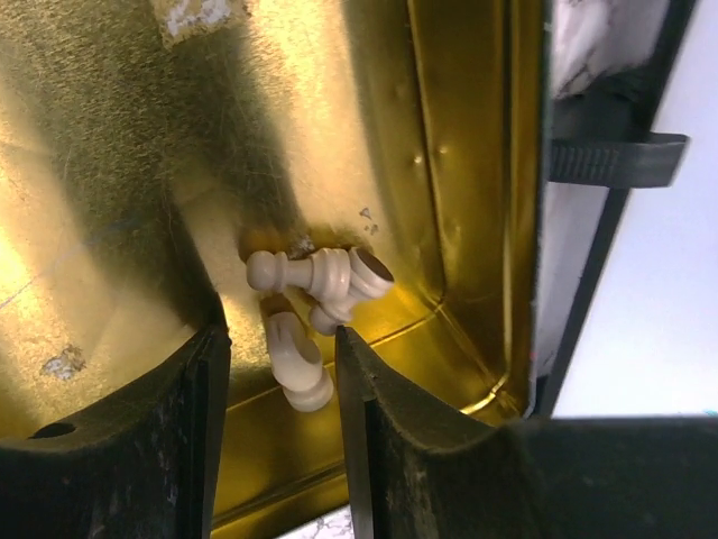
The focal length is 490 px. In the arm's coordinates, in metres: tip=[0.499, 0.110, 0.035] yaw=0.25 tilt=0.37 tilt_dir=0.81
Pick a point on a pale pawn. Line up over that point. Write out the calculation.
Pale pawn: pixel (298, 365)
Where the gripper would land: (278, 329)
Error right in the picture ≈ 0.004 m
Error up in the picture ≈ -0.009 m
Picture right, in the arm's axes = (cos(yaw), sin(yaw)) = (cos(0.25), sin(0.25)) = (0.969, 0.247)
Picture up, in the arm's axes = (-sin(yaw), cos(yaw)) = (-0.247, 0.969)
Move = error right · picture right + error up · picture up = 0.004 · (0.969, 0.247) + (-0.009) · (-0.247, 0.969) = (0.006, -0.008) m
New position = tip + move = (0.499, 0.110) + (0.006, -0.008) = (0.505, 0.102) m
Length of the move = √(0.006² + (-0.008)²) = 0.010 m
Already lined up (within 0.02 m)? 0.010 < 0.02, so yes
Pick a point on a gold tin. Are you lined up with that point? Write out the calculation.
Gold tin: pixel (21, 168)
Where the gripper would land: (278, 329)
Error right in the picture ≈ -0.055 m
Error up in the picture ≈ 0.059 m
Picture right, in the arm's axes = (cos(yaw), sin(yaw)) = (cos(0.25), sin(0.25)) = (0.969, 0.247)
Picture up, in the arm's axes = (-sin(yaw), cos(yaw)) = (-0.247, 0.969)
Move = error right · picture right + error up · picture up = -0.055 · (0.969, 0.247) + 0.059 · (-0.247, 0.969) = (-0.068, 0.044) m
New position = tip + move = (0.499, 0.110) + (-0.068, 0.044) = (0.431, 0.154) m
Length of the move = √((-0.068)² + 0.044²) = 0.081 m
Lined up (within 0.02 m)? 0.081 ≥ 0.02, so no
